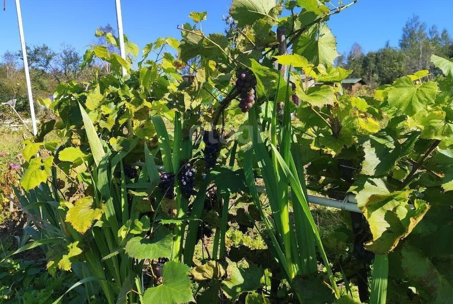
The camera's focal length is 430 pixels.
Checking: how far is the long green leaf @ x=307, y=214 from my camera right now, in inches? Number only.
53.7
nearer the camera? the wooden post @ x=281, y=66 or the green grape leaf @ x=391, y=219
green grape leaf
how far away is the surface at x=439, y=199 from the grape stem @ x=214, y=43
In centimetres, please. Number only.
88.1
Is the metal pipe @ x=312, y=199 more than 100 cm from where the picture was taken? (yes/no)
Yes.
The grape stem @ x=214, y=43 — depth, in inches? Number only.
57.7
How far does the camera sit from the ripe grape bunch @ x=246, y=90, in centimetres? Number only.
148.4
